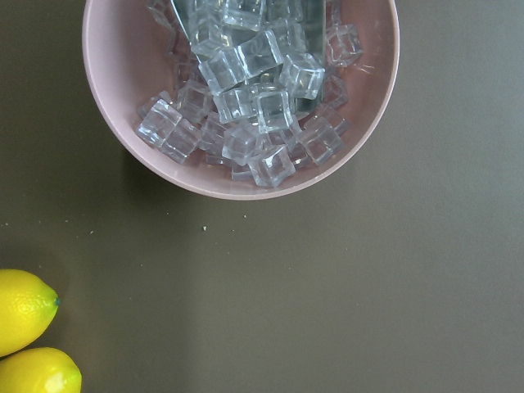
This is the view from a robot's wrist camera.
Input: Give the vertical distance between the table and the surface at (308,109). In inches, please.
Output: about 2.9 in
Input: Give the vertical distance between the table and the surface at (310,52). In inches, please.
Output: about 3.3 in
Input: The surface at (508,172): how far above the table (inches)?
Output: about 0.0 in
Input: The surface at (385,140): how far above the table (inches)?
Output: about 0.0 in
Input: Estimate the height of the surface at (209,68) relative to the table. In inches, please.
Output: about 3.3 in
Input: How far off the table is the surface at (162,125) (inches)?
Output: about 2.6 in
